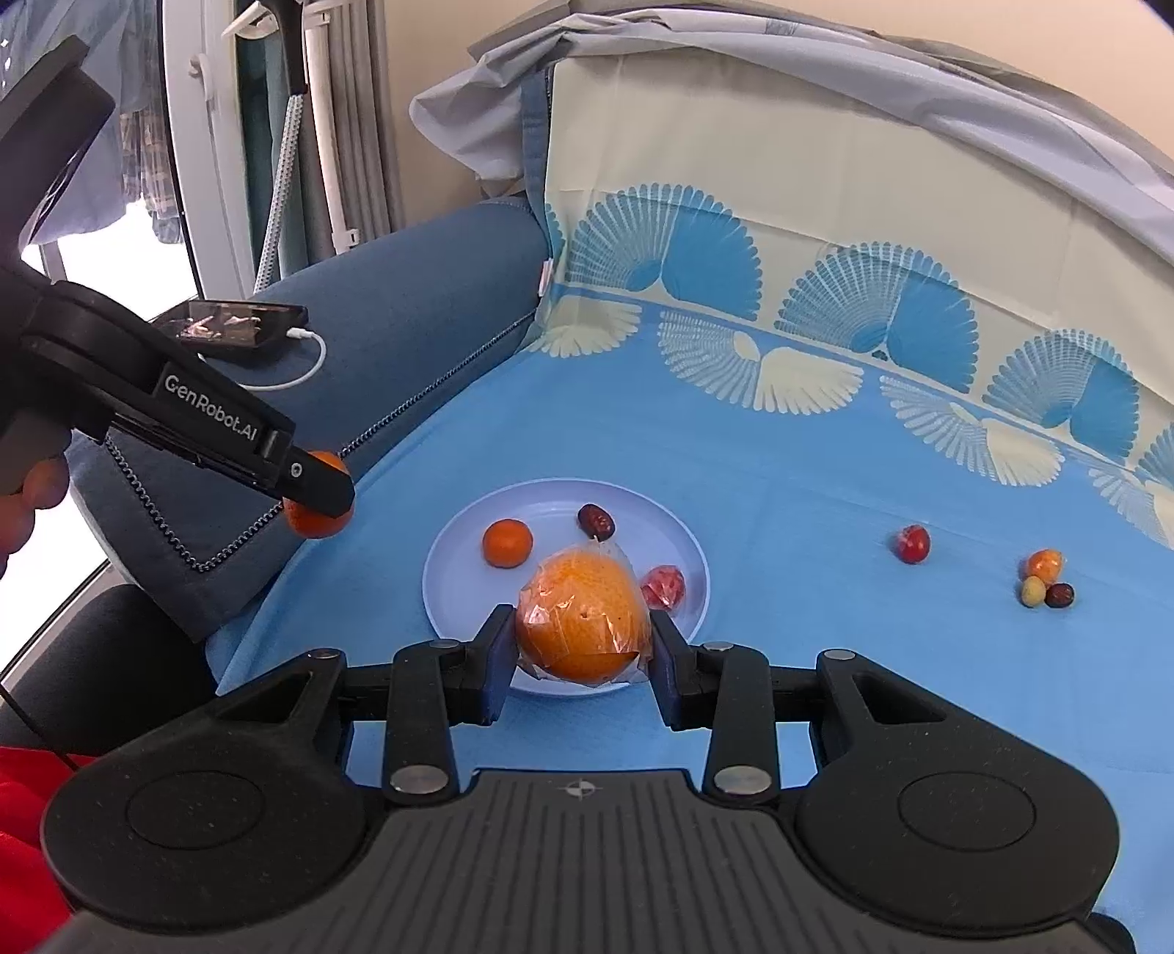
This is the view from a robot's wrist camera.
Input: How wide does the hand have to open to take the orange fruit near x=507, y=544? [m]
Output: Approx. 0.037 metres.
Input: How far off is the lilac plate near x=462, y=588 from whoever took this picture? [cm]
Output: Approx. 37.9 centimetres.
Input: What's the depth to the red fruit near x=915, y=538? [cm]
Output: Approx. 39.1 centimetres.
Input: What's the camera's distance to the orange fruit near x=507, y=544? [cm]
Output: Approx. 38.8 centimetres.
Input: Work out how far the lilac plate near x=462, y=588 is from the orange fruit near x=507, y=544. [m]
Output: Approx. 0.045 metres.
